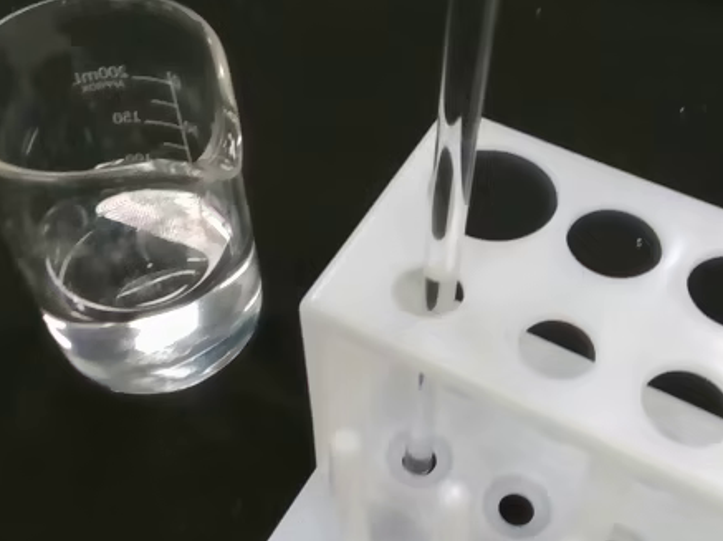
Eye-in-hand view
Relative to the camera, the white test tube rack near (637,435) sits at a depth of 19.6 centimetres.
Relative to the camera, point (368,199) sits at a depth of 35.2 centimetres.
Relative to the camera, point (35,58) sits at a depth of 27.0 centimetres.
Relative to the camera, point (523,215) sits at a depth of 23.8 centimetres.
